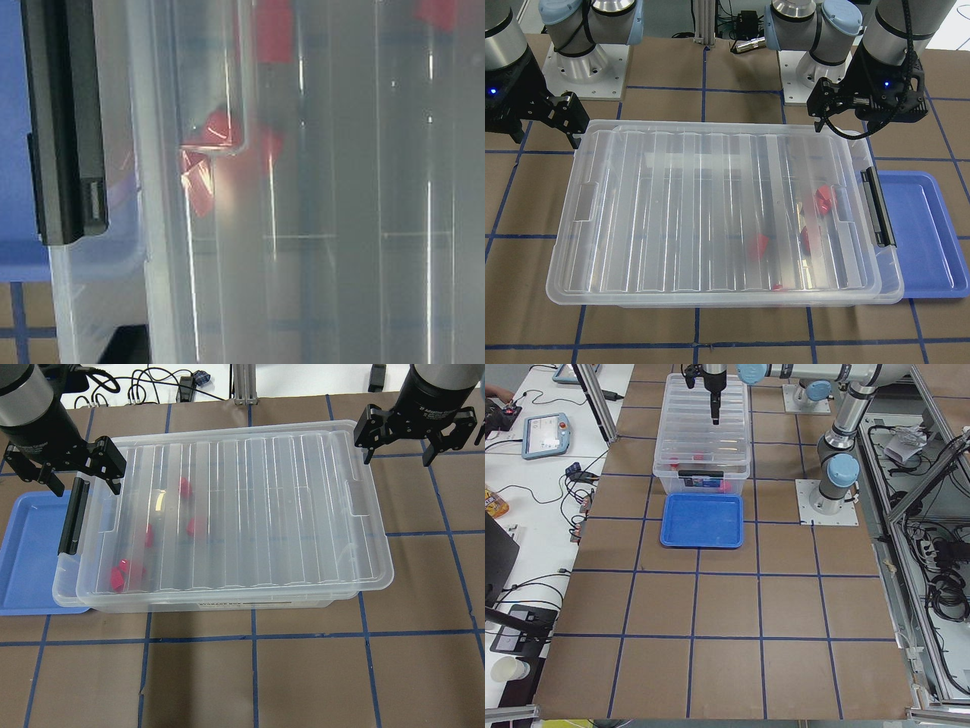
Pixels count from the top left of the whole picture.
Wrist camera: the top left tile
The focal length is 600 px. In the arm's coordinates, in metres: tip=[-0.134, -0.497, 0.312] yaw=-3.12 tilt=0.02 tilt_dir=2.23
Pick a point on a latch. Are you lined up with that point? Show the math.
Latch: pixel (58, 67)
Going straight down, the gripper lands at: (295, 142)
Gap right in the picture ≈ -0.120 m
Gap up in the picture ≈ 0.069 m
Picture right, in the arm's axes = (cos(yaw), sin(yaw)) = (cos(-3.12), sin(-3.12)) = (-1.000, -0.022)
Picture up, in the arm's axes = (-sin(yaw), cos(yaw)) = (0.022, -1.000)
Move = gap right · picture right + gap up · picture up = -0.120 · (-1.000, -0.022) + 0.069 · (0.022, -1.000) = (0.122, -0.066) m
Goal = tip + move = (-0.134, -0.497) + (0.122, -0.066) = (-0.012, -0.563) m
Distance to move = √(0.122² + (-0.066)²) = 0.139 m
Lined up (within 0.02 m)? 0.139 ≥ 0.02, so no
